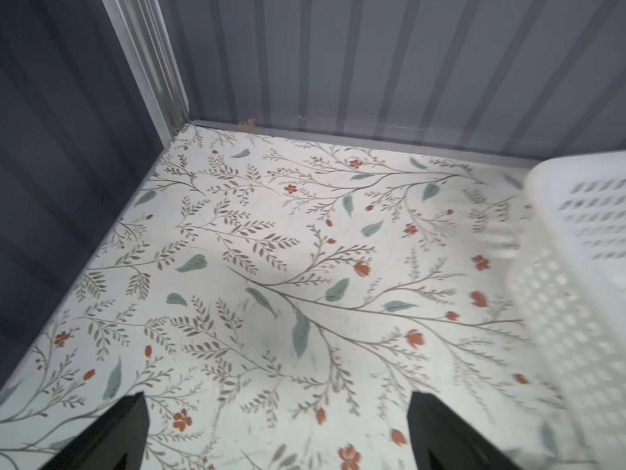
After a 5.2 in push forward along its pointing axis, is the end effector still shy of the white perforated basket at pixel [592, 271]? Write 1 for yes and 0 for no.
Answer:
0
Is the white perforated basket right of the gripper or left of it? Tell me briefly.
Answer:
The white perforated basket lies to the gripper's right.
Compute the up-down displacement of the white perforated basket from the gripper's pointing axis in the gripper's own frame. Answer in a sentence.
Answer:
Seen from the wrist camera, the white perforated basket sits off the gripper axis vertically, at 0.3 in up.
